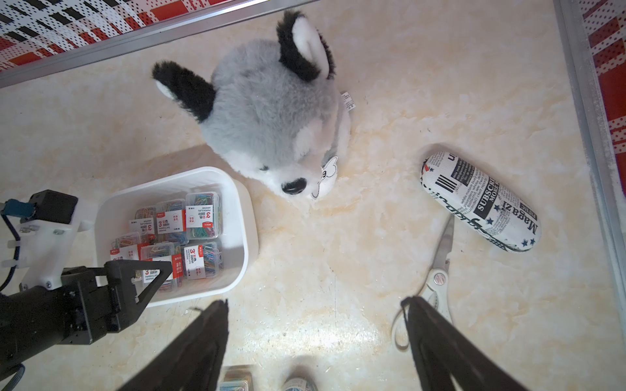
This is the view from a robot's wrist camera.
Prompt: What's the approach-axis offset to the plush dog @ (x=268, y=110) from the fingertips? Answer in a sentence.
Response: The plush dog lies ahead of the gripper tips, along the gripper axis, by 8.7 cm.

Prompt: What's the approach-axis offset to the white storage box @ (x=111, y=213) from the fingertips? Answer in a sentence.
Response: The white storage box lies ahead of the gripper tips, along the gripper axis, by 23.3 cm.

Prompt: Work out how far left or right the plush dog is from the claw. Answer in a sentence.
Response: With respect to the gripper tips, the lateral displacement of the plush dog is 3.2 cm left.

